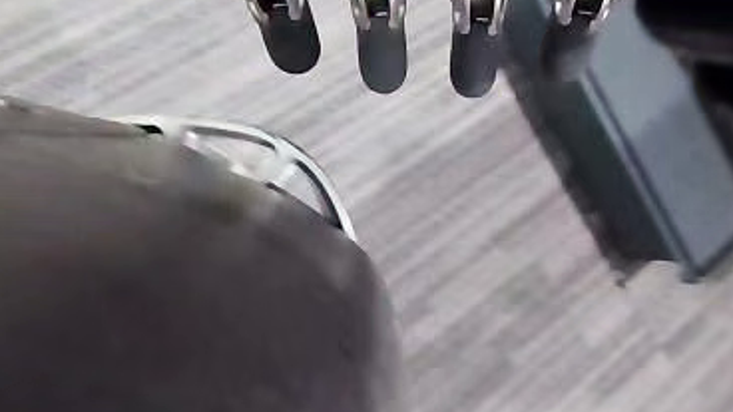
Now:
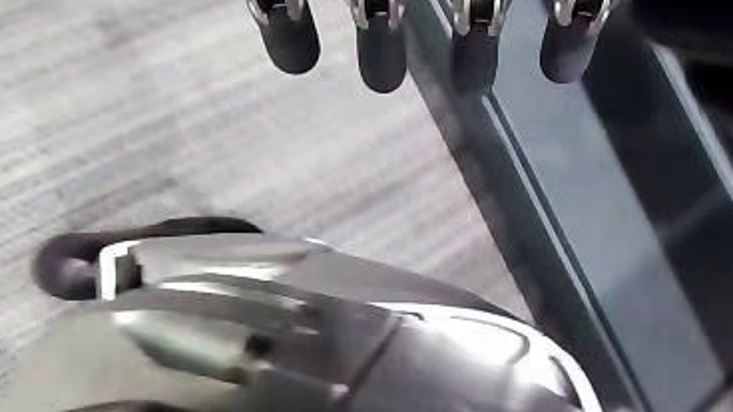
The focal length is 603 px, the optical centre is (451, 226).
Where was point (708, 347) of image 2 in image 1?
out of view
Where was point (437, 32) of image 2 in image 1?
out of view
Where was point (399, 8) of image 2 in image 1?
on the gripper
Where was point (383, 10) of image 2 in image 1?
on the gripper
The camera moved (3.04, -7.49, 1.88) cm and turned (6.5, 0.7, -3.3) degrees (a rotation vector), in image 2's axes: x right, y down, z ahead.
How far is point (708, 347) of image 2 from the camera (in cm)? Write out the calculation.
Same point in image 1: out of view, so can't triangulate
Depth: about 60.2 cm
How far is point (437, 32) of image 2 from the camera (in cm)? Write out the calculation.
Same point in image 1: out of view, so can't triangulate
Depth: about 59.6 cm
